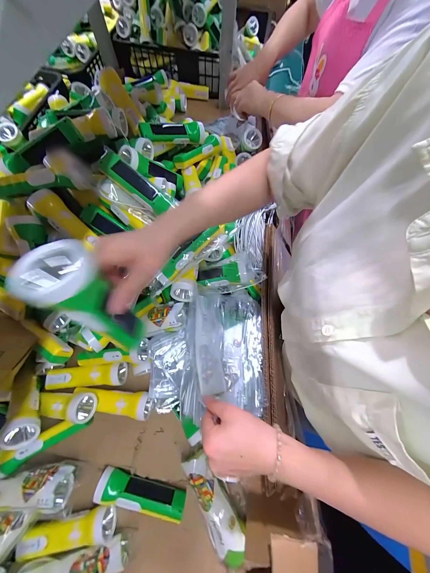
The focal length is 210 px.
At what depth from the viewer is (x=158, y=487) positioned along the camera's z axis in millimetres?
414

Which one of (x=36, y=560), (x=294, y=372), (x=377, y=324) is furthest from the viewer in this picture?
(x=36, y=560)

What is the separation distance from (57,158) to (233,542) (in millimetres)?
768

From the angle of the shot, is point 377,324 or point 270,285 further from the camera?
point 270,285

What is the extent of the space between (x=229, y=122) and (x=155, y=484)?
104.5 cm

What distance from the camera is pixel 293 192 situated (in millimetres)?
289

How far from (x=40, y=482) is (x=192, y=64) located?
1.23 metres

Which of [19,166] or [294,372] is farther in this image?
[19,166]

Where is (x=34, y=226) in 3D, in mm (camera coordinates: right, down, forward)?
(-329, -110, 384)

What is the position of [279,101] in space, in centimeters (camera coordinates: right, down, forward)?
(14.1, -40.2, 45.8)

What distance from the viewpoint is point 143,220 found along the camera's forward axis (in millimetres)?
413

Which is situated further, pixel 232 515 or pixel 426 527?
pixel 232 515

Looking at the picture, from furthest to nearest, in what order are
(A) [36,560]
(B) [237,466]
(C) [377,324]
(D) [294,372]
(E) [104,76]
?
(E) [104,76]
(A) [36,560]
(D) [294,372]
(B) [237,466]
(C) [377,324]

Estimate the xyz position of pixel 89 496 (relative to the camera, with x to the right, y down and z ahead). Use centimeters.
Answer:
(-24.6, 41.4, 41.4)

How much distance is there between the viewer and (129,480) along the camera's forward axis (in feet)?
1.35

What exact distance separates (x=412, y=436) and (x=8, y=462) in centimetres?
61.6

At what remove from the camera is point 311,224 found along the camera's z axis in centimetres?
27.0

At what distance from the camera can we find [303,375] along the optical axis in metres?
0.28

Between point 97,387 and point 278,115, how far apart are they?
0.72 meters

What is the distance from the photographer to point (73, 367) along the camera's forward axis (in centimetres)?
46.4

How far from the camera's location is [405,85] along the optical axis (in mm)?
160

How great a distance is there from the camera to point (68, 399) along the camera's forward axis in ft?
1.38

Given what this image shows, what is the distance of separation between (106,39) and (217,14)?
400mm
